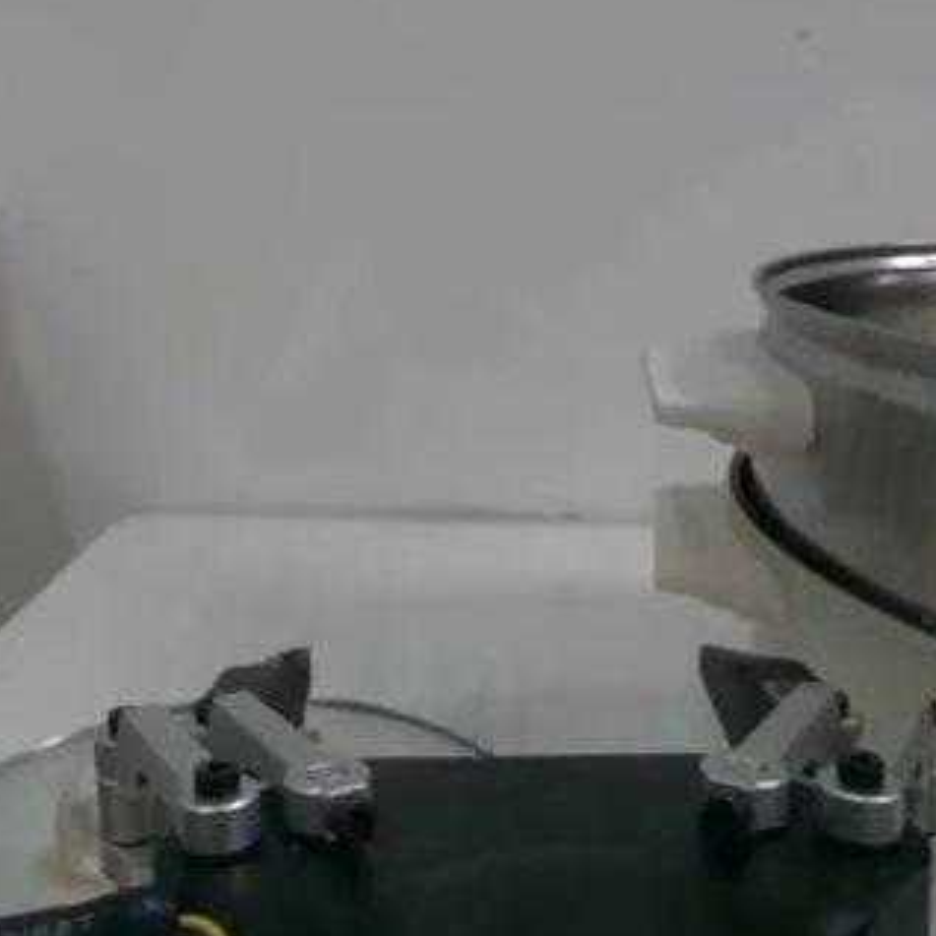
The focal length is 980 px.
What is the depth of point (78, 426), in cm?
72.0
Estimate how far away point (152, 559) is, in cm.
65.0
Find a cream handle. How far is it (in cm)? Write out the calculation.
Pixel: (721, 388)
Opposite edges: (648, 392), (810, 392)
Size in pixels = 810 − 648 = 162 px
Actual size ≈ 4.7 cm
Depth = focal length × actual size / size in pixels = 980 × 4.7 / 162 = 28.4 cm
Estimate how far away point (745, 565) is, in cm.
30.9
